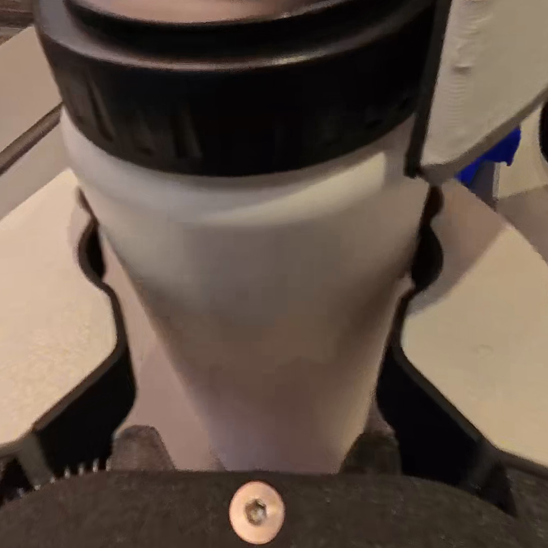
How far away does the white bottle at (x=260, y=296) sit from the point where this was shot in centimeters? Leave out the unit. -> 8
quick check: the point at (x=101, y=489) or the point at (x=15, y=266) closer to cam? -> point at (x=101, y=489)
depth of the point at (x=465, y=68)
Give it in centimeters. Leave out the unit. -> 5
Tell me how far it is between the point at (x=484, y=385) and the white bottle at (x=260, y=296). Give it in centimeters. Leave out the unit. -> 4
